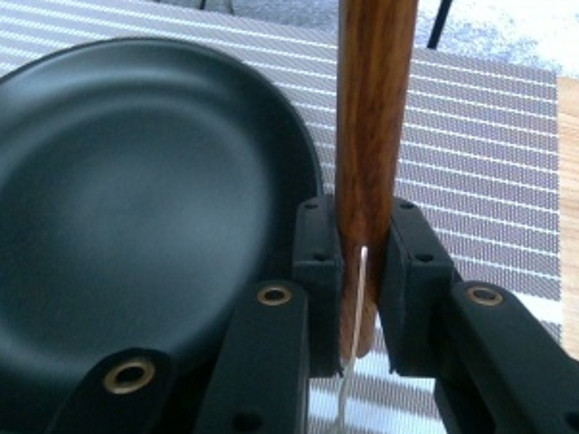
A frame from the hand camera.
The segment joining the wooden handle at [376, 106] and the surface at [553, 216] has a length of 19.9 cm.
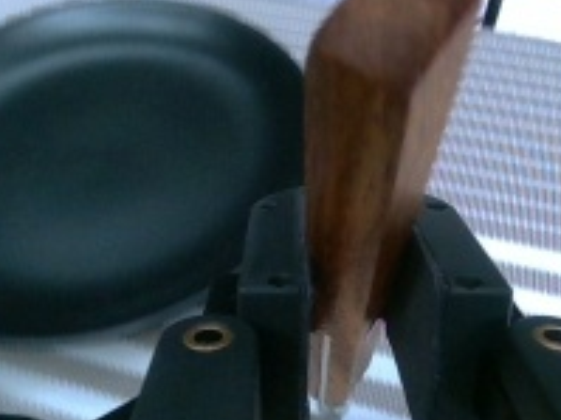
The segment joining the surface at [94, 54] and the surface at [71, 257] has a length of 12.5 cm.
